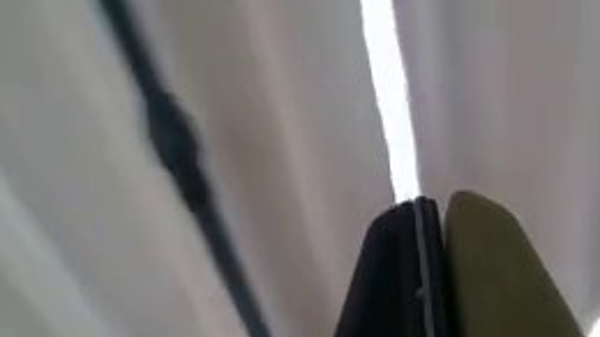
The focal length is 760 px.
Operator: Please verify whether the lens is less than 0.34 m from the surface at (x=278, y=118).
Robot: No.
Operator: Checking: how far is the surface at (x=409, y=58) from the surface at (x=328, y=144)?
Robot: Roughly 0.153 m.
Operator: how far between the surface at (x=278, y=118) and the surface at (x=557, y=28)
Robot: Roughly 0.289 m.
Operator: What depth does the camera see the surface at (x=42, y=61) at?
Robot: Roughly 0.696 m.
